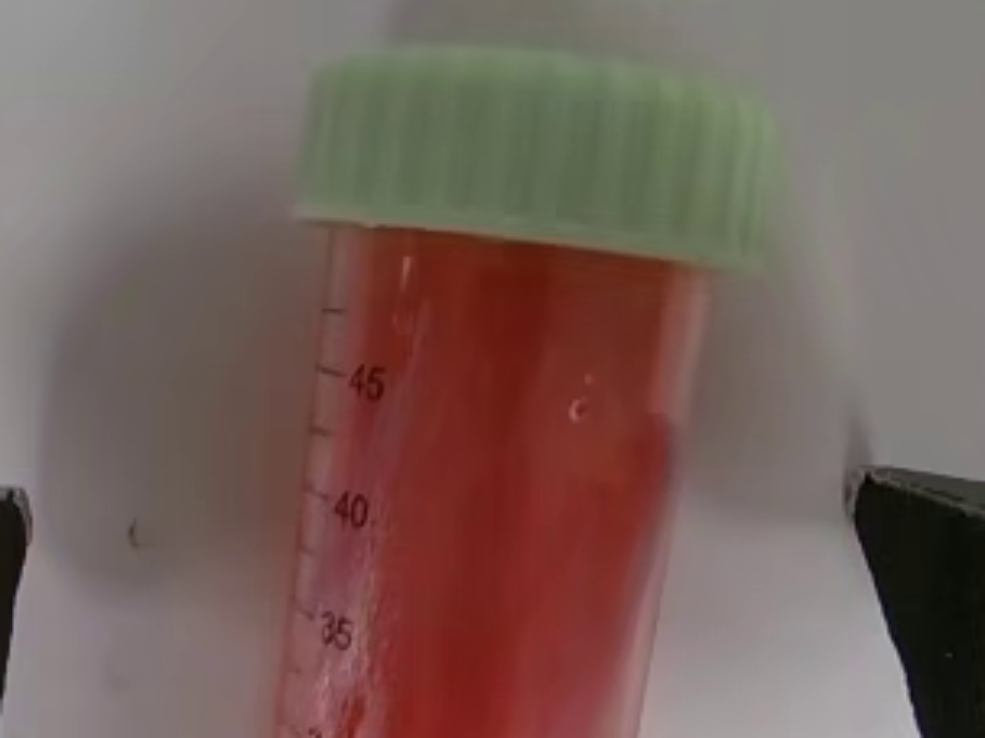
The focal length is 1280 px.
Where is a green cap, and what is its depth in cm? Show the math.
Position in the image: (547, 147)
Edge pixels: (309, 122), (774, 175)
Span in pixels = sqrt((774 - 309)^2 + (175 - 122)^2) = 468 px
Actual span ≈ 3.6 cm
Depth = focal length * actual span / span in pixels = 1280 * 3.6 / 468 = 9.8 cm
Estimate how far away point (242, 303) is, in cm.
11.6
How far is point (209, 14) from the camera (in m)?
0.113
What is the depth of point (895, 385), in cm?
11.0
